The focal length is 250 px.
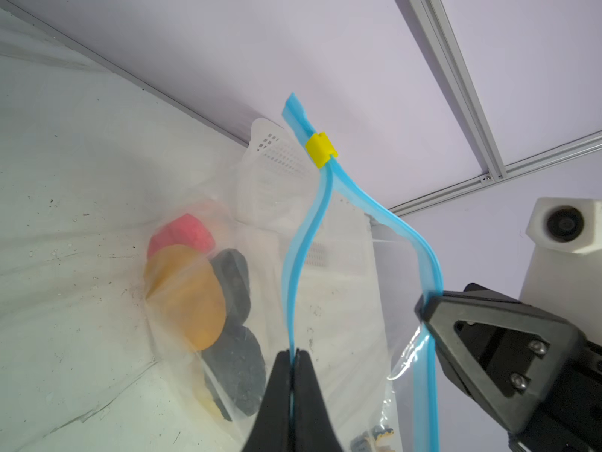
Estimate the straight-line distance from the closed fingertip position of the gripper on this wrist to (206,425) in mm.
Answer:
360

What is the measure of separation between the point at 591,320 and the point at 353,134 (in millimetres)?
495

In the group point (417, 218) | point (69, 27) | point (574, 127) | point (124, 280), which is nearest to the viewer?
point (124, 280)

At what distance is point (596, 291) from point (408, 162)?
573 mm

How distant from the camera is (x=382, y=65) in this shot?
435 millimetres

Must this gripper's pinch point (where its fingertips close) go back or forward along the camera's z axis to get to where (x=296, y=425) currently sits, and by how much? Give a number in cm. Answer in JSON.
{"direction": "back", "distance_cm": 2.8}

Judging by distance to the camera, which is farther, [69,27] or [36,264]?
[69,27]

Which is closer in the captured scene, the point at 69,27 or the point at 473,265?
the point at 69,27

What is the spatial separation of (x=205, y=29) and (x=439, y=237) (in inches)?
30.81

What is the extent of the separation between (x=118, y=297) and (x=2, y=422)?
0.432 feet

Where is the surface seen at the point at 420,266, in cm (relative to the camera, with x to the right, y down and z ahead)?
(7.0, 2.2, 15.2)

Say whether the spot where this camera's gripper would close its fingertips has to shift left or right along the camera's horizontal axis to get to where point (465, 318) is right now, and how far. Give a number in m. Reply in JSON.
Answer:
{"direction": "right", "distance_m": 0.095}

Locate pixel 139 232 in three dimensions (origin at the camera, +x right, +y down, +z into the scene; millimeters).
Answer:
(-232, 9, 358)

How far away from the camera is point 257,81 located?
45.2 cm

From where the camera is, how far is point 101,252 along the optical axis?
320 millimetres

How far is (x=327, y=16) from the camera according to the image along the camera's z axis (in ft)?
1.197

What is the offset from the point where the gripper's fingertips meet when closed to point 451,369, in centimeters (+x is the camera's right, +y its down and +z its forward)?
(9.6, 3.3, 6.5)

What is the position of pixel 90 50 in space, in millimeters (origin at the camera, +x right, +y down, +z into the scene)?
(-328, -255, 382)

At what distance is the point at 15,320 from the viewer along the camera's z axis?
0.252m

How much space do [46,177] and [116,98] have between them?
15.6 cm

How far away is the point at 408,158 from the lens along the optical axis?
660 millimetres

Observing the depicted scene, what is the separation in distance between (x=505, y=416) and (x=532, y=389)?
2.1 cm

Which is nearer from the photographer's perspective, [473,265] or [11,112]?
[11,112]

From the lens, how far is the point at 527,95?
0.498 meters

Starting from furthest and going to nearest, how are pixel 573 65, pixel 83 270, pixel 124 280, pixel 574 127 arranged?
pixel 574 127 > pixel 573 65 > pixel 124 280 > pixel 83 270

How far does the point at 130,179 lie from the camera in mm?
368

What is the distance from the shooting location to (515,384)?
14.7cm
